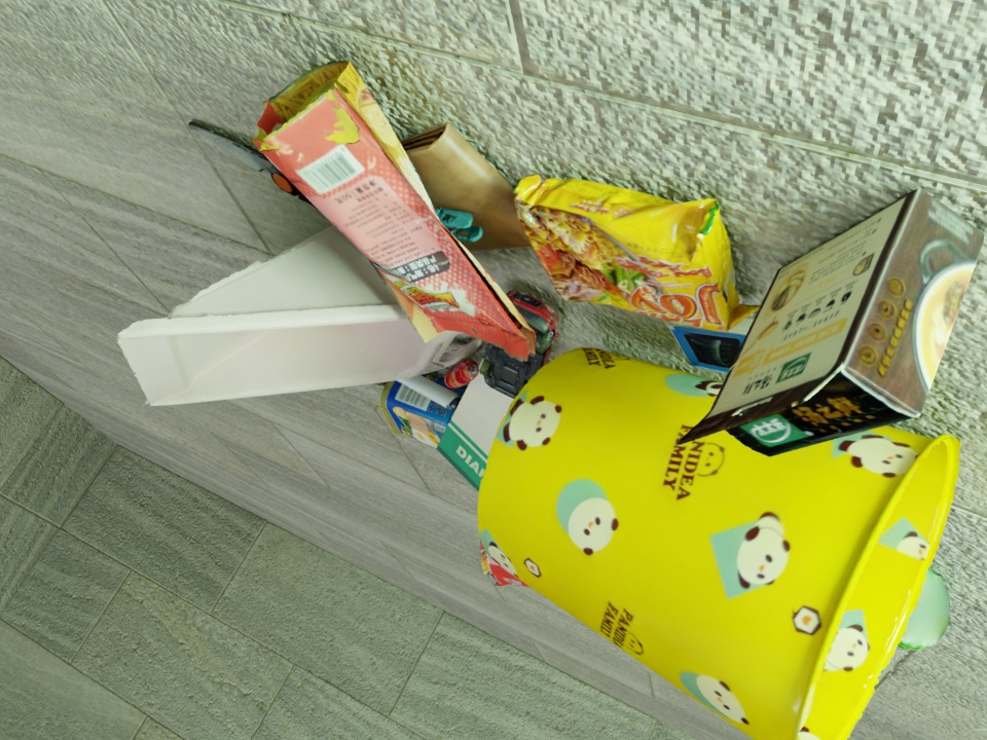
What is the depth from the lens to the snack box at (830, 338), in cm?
45.7
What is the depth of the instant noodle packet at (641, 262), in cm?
55.3
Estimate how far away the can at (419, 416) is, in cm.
99.8
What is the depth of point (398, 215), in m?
0.560
